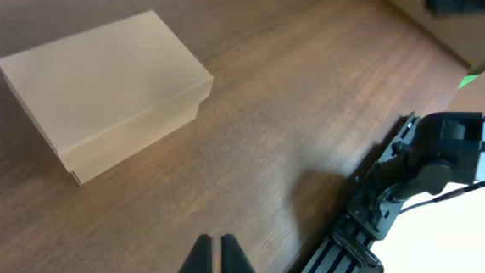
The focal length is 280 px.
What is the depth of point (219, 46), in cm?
51.9
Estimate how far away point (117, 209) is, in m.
0.350
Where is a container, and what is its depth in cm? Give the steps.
Location: (101, 86)
Opposite edges: (35, 124), (179, 40)
Size in pixels = √((179 - 35)² + (124 - 40)²) = 167 px
True size ≈ 19.6 cm
Depth = focal length · true size / size in pixels = 280 · 19.6 / 167 = 32.9 cm
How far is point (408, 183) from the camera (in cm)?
38.0
